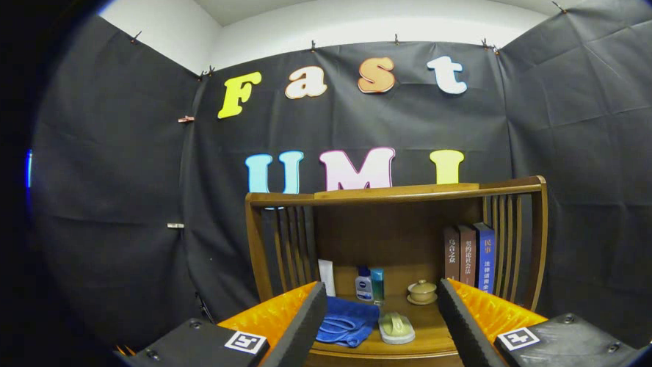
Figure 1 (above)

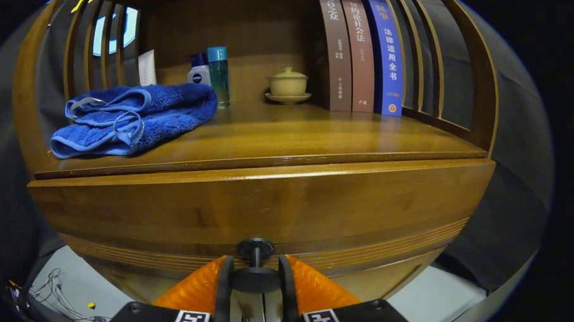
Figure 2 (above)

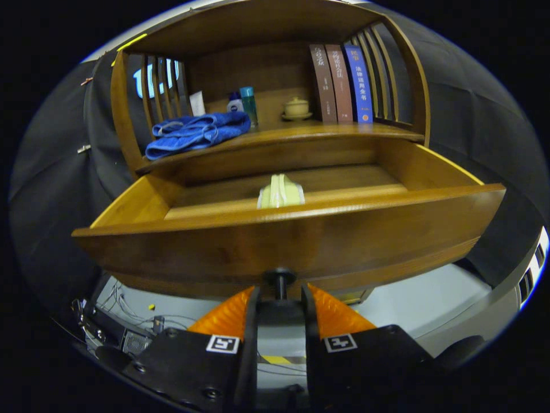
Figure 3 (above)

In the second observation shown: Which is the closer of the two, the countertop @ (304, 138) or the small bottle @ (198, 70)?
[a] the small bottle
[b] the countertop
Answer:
[b] the countertop
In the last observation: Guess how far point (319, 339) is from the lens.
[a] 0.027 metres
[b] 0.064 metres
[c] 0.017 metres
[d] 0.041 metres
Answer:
[b] 0.064 metres
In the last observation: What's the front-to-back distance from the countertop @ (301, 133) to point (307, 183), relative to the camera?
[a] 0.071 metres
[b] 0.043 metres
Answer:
[a] 0.071 metres
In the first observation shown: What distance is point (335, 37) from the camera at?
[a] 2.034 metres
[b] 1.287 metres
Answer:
[b] 1.287 metres
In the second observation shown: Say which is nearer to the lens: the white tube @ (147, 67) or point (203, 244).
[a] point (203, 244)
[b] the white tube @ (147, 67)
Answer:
[a] point (203, 244)
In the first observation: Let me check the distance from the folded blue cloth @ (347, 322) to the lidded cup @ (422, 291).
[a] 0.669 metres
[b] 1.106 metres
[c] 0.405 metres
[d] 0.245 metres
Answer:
[d] 0.245 metres
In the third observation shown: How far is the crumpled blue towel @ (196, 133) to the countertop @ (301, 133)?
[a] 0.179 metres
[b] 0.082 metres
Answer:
[a] 0.179 metres
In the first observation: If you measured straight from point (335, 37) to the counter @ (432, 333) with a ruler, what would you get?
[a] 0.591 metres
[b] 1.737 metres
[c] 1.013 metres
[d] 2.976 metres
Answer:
[b] 1.737 metres
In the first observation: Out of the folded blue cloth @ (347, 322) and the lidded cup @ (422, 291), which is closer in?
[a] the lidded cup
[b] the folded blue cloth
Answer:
[b] the folded blue cloth
